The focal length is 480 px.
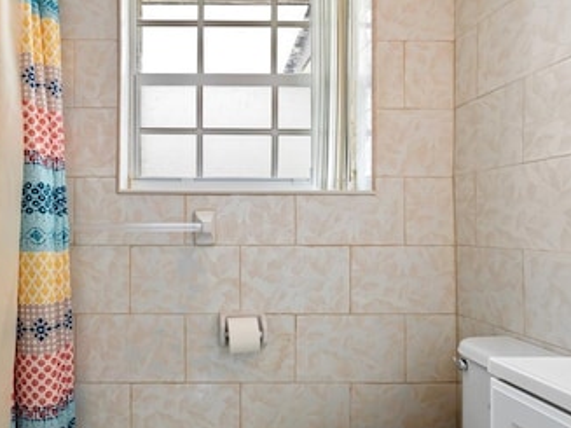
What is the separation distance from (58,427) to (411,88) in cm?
152

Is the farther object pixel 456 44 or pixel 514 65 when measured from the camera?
pixel 456 44

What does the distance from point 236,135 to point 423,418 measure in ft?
3.75

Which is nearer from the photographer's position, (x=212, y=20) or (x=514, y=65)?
(x=514, y=65)

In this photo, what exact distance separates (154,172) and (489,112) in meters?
1.05

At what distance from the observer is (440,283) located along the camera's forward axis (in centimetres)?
171

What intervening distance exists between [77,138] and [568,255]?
139 centimetres

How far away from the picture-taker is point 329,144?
175cm

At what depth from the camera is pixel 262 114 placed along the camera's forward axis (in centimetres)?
174

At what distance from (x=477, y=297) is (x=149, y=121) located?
47.6 inches

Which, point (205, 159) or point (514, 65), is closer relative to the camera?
point (514, 65)

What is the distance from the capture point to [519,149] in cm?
142

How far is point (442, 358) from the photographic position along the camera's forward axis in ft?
5.56

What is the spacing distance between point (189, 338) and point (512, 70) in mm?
1211

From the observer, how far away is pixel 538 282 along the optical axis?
134 centimetres

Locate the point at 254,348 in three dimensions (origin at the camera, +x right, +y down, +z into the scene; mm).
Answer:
(-107, 414, 1471)

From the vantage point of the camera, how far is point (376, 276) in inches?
65.6

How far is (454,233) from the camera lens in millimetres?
1723

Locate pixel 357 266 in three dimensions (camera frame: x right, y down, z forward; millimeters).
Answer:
(219, 176, 1653)

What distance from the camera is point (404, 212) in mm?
1691

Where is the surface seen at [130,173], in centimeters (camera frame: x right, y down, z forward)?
(-54, -14, 159)
